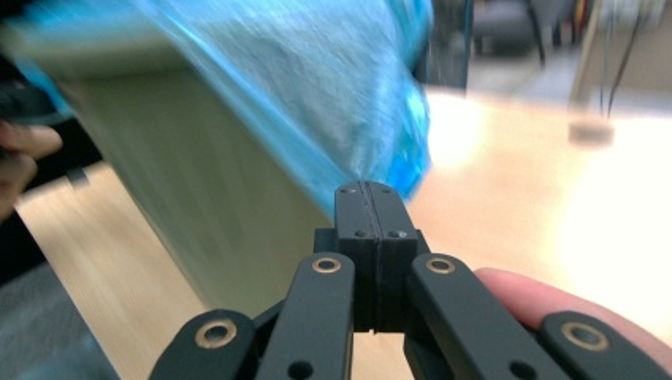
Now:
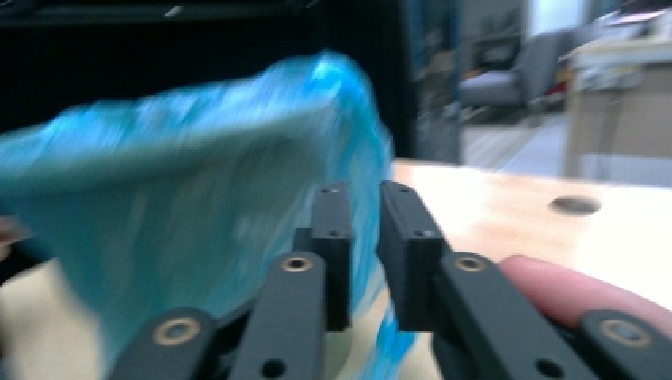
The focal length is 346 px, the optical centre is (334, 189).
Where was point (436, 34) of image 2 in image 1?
out of view
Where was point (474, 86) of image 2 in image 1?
[485, 15]
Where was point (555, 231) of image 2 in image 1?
[573, 155]
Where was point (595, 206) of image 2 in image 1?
[613, 133]
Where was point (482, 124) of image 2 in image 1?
[489, 58]
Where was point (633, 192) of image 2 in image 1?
[653, 120]
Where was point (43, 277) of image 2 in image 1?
[65, 192]
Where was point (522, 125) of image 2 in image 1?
[530, 61]
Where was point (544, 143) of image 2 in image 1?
[551, 80]
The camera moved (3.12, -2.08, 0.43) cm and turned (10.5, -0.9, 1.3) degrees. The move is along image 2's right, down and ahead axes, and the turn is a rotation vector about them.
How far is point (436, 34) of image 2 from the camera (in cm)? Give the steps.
Same point in image 1: out of view, so can't triangulate
Depth by eye ≈ 170.4 cm
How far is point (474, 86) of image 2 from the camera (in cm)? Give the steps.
Same point in image 1: (485, 15)
Lens distortion: small
With the camera's turn undone = (485, 15) rotated by (-10.5, 0.9, -1.3) degrees = (477, 85)
Parallax in x = 477 − 474 = 3 px, too small to triangulate
Depth by eye ≈ 311.3 cm
